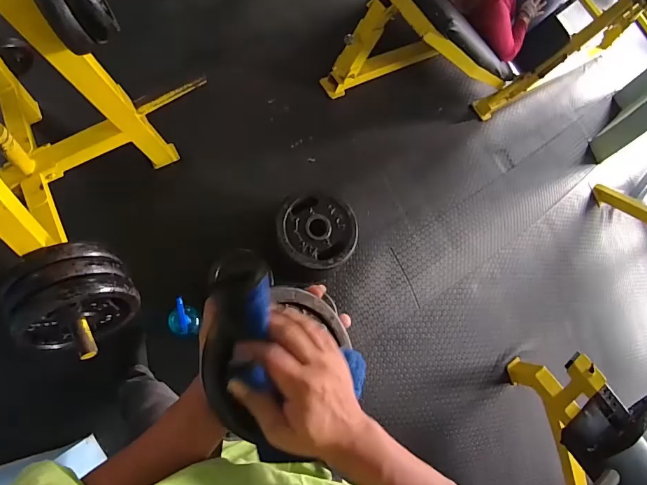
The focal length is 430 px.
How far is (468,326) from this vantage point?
1493 millimetres

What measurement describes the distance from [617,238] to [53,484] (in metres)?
2.47

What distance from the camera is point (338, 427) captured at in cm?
32.7

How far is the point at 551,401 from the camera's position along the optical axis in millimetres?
1342

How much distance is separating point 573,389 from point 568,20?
1986 mm

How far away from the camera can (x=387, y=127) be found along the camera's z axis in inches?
60.31

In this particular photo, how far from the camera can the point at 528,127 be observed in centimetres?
181.3

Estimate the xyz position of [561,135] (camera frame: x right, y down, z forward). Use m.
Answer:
(1.233, -0.488, 1.892)

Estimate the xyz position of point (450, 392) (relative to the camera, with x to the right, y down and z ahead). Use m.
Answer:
(0.483, 0.543, 1.466)

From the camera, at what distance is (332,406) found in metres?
0.33

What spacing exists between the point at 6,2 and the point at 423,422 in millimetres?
1636

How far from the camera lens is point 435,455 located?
1.43 metres

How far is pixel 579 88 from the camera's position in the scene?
2.03 metres

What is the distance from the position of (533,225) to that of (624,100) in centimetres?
152.6

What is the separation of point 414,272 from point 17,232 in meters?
1.21

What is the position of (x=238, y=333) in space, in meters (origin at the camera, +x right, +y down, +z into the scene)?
(-0.067, 0.075, 0.344)

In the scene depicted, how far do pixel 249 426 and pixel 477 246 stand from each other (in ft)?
4.57

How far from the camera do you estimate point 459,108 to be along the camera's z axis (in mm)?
1669
